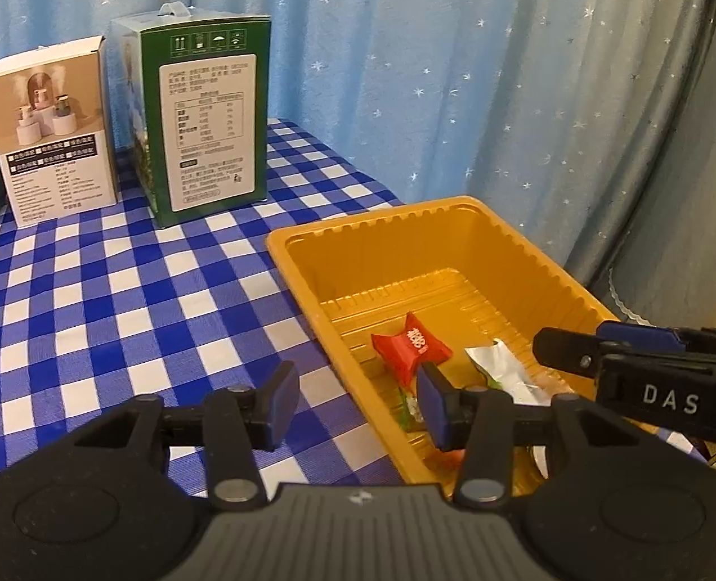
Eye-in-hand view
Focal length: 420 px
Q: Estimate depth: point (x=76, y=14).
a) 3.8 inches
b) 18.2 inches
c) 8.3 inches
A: b)
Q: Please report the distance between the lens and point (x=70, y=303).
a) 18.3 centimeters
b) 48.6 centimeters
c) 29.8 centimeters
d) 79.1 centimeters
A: c)
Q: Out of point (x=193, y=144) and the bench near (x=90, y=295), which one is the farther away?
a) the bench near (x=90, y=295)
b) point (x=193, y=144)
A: b)
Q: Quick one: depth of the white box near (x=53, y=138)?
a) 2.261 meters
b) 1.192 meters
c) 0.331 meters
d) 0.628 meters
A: c)
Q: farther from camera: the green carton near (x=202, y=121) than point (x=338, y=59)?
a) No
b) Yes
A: a)
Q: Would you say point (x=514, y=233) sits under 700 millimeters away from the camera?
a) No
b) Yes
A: b)
